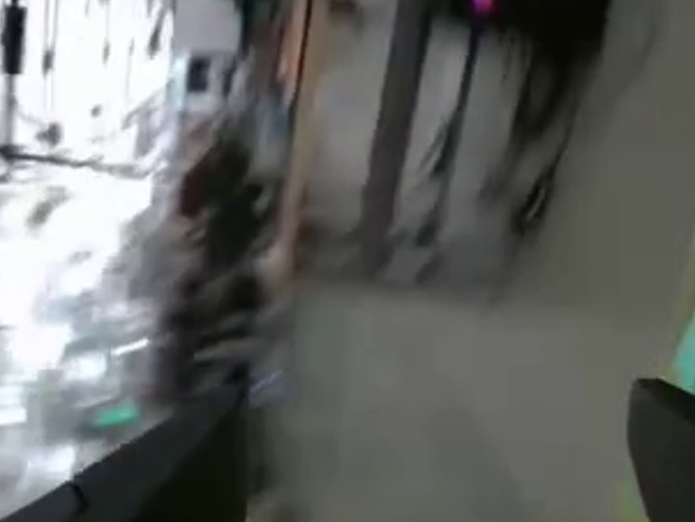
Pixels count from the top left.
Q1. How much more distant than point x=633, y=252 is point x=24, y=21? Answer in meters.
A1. Estimated 0.89 m.

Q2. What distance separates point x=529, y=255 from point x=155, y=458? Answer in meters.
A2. About 1.98 m, straight-line.

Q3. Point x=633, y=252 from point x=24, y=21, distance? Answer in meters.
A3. roughly 2.10 m

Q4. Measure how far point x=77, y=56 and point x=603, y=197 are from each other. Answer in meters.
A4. Estimated: 1.85 m.

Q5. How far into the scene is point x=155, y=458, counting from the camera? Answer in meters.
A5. Looks like 0.08 m.

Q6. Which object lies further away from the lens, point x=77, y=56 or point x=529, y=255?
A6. The more distant is point x=77, y=56.

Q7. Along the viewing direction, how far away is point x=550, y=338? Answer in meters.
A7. That's 1.90 m.

